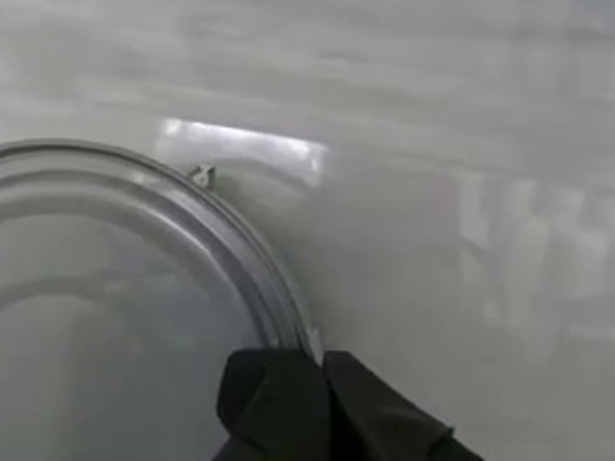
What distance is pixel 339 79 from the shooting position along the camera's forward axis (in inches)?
4.83

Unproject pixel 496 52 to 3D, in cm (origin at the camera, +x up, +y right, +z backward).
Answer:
(3.0, 3.2, -12.0)

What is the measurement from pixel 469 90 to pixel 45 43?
7.9 cm

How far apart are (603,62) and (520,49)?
0.044 feet

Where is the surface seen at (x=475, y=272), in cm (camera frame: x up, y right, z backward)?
(-0.7, 2.8, -11.9)

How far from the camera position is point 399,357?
12.0 cm

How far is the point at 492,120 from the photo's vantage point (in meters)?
0.120

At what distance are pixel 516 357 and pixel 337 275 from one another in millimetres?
33

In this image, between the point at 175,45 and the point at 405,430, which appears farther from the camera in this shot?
the point at 175,45

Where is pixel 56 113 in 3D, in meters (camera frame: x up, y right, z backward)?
(0.022, -0.048, -0.129)

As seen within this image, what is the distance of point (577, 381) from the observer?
11.7cm

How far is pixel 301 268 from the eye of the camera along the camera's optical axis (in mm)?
123

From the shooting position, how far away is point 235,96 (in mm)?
125

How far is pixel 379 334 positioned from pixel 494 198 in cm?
3.0

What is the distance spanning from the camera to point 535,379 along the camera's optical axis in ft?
0.386

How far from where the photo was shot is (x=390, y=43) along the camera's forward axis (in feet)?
0.400

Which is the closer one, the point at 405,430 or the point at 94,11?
the point at 405,430

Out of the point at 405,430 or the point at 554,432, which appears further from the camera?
the point at 554,432

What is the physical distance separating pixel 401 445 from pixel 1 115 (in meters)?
0.101

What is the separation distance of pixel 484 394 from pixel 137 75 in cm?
8.4

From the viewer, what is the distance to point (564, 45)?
11.9 cm
